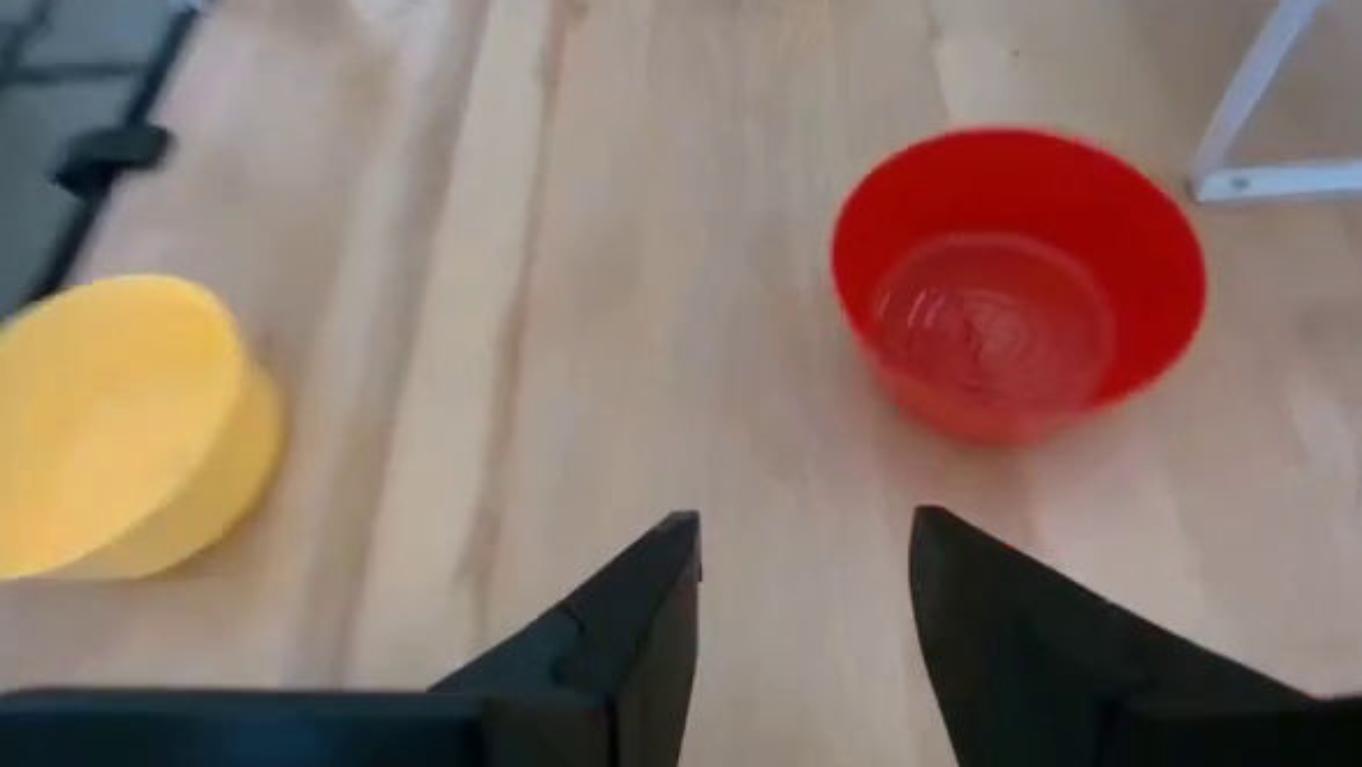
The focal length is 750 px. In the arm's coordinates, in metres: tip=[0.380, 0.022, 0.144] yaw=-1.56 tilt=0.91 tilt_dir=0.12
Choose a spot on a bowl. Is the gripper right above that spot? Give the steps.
Bowl: pixel (1018, 276)
Where the gripper would land: (827, 704)
Offset right in the picture ≈ 0.084 m
Offset up in the picture ≈ 0.150 m
Picture right, in the arm's axes = (cos(yaw), sin(yaw)) = (cos(-1.56), sin(-1.56)) = (0.011, -1.000)
Picture up, in the arm's axes = (-sin(yaw), cos(yaw)) = (1.000, 0.011)
Move = offset right × picture right + offset up × picture up = 0.084 × (0.011, -1.000) + 0.150 × (1.000, 0.011) = (0.151, -0.082) m
Target = tip + move = (0.380, 0.022) + (0.151, -0.082) = (0.531, -0.060) m
Length of the move = √(0.151² + (-0.082)²) = 0.172 m
Lined up (within 0.02 m)? 0.172 ≥ 0.02, so no
